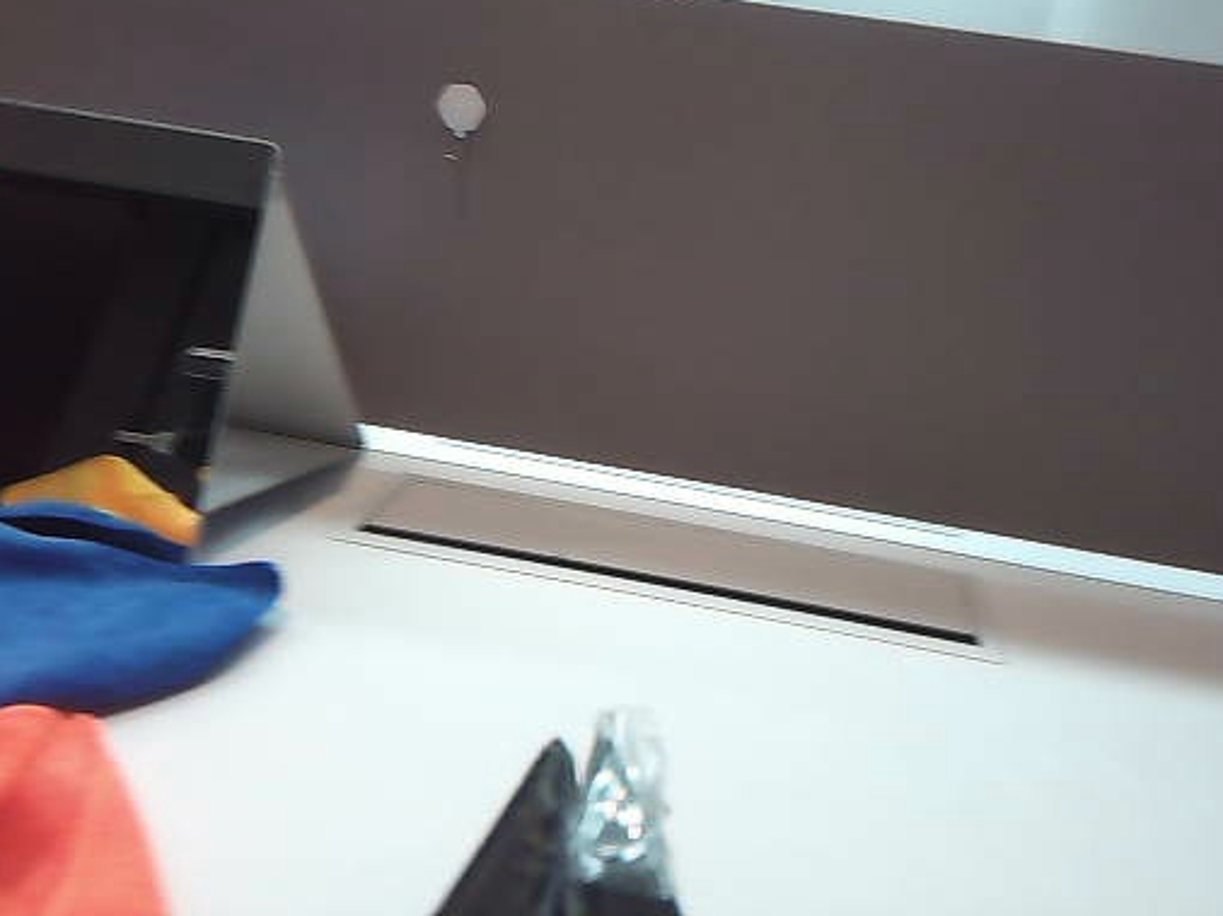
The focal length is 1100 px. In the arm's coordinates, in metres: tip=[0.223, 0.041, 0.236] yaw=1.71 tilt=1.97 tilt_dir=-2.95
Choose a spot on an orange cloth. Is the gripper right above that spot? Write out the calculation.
Orange cloth: pixel (22, 820)
Where the gripper would land: below the picture
Error right in the picture ≈ -0.184 m
Error up in the picture ≈ 0.231 m
Picture right, in the arm's axes = (cos(yaw), sin(yaw)) = (cos(1.71), sin(1.71)) = (-0.139, 0.990)
Picture up, in the arm's axes = (-sin(yaw), cos(yaw)) = (-0.990, -0.139)
Move = error right * picture right + error up * picture up = -0.184 * (-0.139, 0.990) + 0.231 * (-0.990, -0.139) = (-0.203, -0.214) m
Target = tip + move = (0.223, 0.041) + (-0.203, -0.214) = (0.020, -0.173) m
Distance to move = sqrt((-0.203)^2 + (-0.214)^2) = 0.295 m
Lined up (within 0.02 m)? 0.295 >= 0.02, so no
